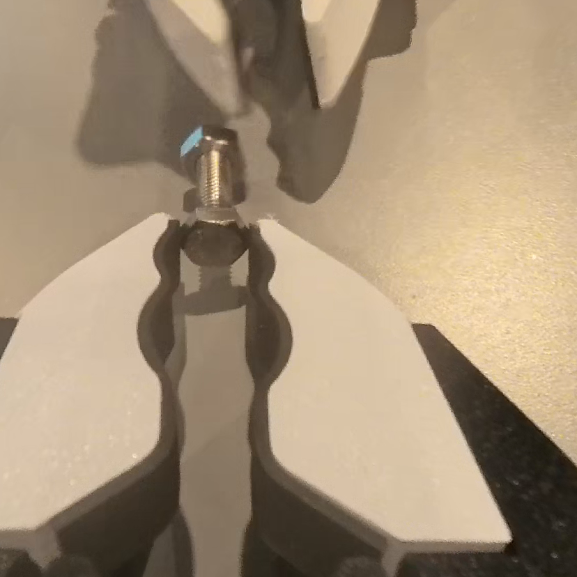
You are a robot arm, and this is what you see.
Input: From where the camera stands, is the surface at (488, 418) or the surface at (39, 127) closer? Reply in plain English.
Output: Measured from the camera, the closer of the surface at (488, 418) and the surface at (39, 127) is the surface at (488, 418).
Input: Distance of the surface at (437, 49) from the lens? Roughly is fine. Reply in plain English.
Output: The z-distance from the camera to the surface at (437, 49) is 18 cm.
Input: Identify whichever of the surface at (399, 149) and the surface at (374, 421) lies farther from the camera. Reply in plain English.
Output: Comparing how far the surface at (399, 149) and the surface at (374, 421) are from the camera, the farther is the surface at (399, 149).
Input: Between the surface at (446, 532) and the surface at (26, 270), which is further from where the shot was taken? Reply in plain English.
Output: Measured from the camera, the farther of the surface at (26, 270) and the surface at (446, 532) is the surface at (26, 270).
